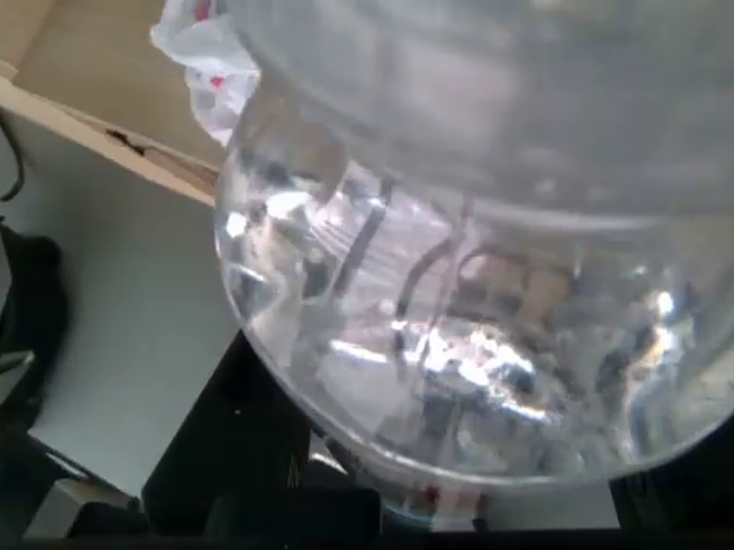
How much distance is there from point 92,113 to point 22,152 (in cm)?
147.4

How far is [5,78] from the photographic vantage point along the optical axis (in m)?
0.714

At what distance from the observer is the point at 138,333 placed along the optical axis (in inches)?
56.39

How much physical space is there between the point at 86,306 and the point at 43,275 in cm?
21.2

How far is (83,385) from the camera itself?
1.488 metres

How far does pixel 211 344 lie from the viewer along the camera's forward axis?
4.335 feet

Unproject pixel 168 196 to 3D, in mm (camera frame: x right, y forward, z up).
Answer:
(-576, 1486, 231)

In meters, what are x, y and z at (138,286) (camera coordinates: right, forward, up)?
(-0.654, 1.466, -0.032)

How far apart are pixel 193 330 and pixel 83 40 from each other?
82.0cm

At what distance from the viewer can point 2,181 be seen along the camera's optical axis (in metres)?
1.752

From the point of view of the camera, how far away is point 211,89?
47.7 centimetres

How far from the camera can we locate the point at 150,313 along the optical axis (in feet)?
4.681

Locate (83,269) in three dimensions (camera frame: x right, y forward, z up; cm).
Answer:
(-86.6, 157.0, 1.7)

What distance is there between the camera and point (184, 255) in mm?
1421

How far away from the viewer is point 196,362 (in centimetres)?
133.0

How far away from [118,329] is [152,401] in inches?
9.77
